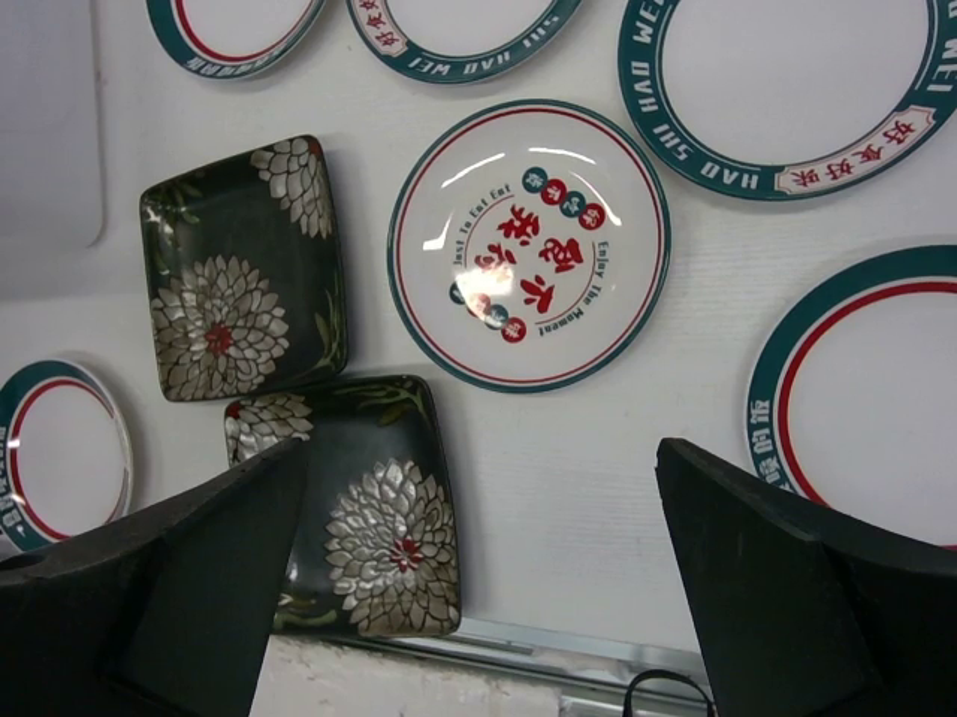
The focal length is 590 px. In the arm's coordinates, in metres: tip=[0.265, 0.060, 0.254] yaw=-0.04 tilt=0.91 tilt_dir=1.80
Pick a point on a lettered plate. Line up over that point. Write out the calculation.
Lettered plate: pixel (527, 242)
Spot straight below the gripper: (613, 404)
Error right in the image ≈ -0.058 m
Error up in the image ≈ 0.115 m
Image right, in the arm's axes = (cos(yaw), sin(yaw)) = (cos(-0.04), sin(-0.04)) = (0.999, -0.040)
Image up, in the arm's axes = (-sin(yaw), cos(yaw)) = (0.040, 0.999)
Move = error right × image right + error up × image up = -0.058 × (0.999, -0.040) + 0.115 × (0.040, 0.999) = (-0.053, 0.117) m
Goal = tip + move = (0.265, 0.060) + (-0.053, 0.117) = (0.212, 0.177) m
Length of the move = √((-0.053)² + 0.117²) = 0.128 m
Lined up to begin with (within 0.02 m)? 0.128 ≥ 0.02, so no
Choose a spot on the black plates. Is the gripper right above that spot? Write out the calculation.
Black plates: pixel (239, 269)
Spot straight below the gripper: (613, 404)
Error right in the image ≈ -0.302 m
Error up in the image ≈ 0.112 m
Image right, in the arm's axes = (cos(yaw), sin(yaw)) = (cos(-0.04), sin(-0.04)) = (0.999, -0.040)
Image up, in the arm's axes = (-sin(yaw), cos(yaw)) = (0.040, 0.999)
Move = error right × image right + error up × image up = -0.302 × (0.999, -0.040) + 0.112 × (0.040, 0.999) = (-0.297, 0.124) m
Goal = tip + move = (0.265, 0.060) + (-0.297, 0.124) = (-0.032, 0.184) m
Length of the move = √((-0.297)² + 0.124²) = 0.322 m
Lined up (within 0.02 m)? 0.322 ≥ 0.02, so no
